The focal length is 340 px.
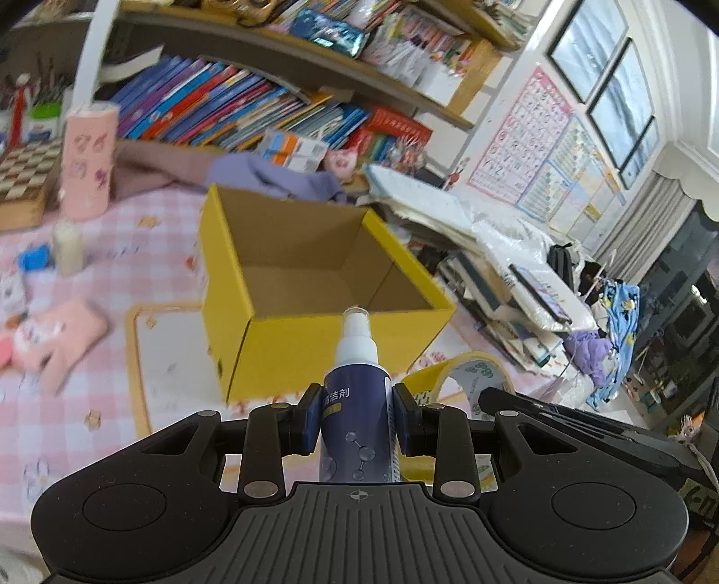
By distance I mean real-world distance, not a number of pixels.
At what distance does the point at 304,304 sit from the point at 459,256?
1.288 ft

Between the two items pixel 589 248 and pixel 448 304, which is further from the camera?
pixel 589 248

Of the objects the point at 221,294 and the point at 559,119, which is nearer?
the point at 221,294

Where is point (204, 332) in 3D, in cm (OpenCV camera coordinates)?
(-17.4, 2.4, 34.4)

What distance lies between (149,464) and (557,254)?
6.957ft

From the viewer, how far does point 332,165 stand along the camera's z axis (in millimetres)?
746

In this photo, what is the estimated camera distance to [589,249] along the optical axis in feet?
9.382

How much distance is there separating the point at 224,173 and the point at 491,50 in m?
0.806

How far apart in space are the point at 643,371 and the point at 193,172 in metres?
5.302

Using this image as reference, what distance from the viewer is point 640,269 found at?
9.255 feet

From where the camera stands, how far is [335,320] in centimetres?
27.7

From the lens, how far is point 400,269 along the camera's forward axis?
1.450 ft

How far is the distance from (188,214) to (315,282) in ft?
0.809

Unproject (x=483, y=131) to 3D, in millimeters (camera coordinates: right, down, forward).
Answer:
(356, -520, 829)

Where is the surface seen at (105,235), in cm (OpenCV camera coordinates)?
(-36.2, -10.6, 36.7)

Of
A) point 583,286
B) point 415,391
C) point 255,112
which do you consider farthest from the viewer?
point 583,286

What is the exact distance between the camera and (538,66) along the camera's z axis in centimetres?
103.5

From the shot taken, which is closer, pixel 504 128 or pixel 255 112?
pixel 255 112

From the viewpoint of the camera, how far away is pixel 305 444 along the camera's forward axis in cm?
9.6

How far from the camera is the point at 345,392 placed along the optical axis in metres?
0.120

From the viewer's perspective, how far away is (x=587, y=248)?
2807mm

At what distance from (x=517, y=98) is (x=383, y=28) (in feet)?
2.994

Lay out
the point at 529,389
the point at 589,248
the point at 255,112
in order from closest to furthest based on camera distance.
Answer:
the point at 529,389 → the point at 255,112 → the point at 589,248
